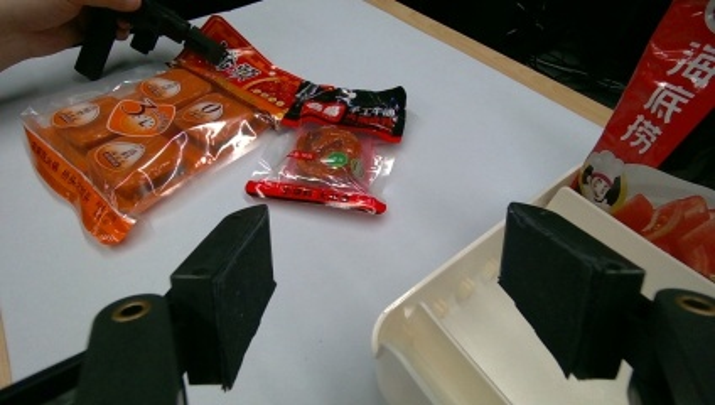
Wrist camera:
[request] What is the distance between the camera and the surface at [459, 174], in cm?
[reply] 32.5 cm.
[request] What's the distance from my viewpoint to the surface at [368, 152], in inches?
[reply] 12.8 in.
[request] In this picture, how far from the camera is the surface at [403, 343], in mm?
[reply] 195 mm.
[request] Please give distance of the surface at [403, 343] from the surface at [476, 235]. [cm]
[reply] 12.1 cm.
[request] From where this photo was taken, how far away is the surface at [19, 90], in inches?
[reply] 15.3 in.
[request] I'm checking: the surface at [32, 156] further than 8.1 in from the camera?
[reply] Yes.
